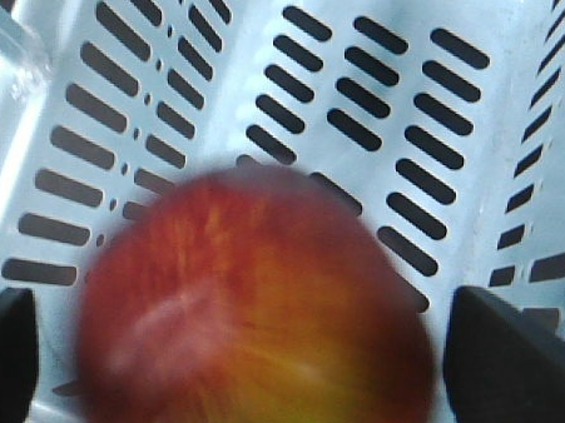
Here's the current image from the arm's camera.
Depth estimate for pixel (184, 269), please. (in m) 0.109
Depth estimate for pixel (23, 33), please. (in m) 0.172
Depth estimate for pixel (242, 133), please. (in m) 0.325
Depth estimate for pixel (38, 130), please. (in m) 0.188
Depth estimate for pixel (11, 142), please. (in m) 0.185
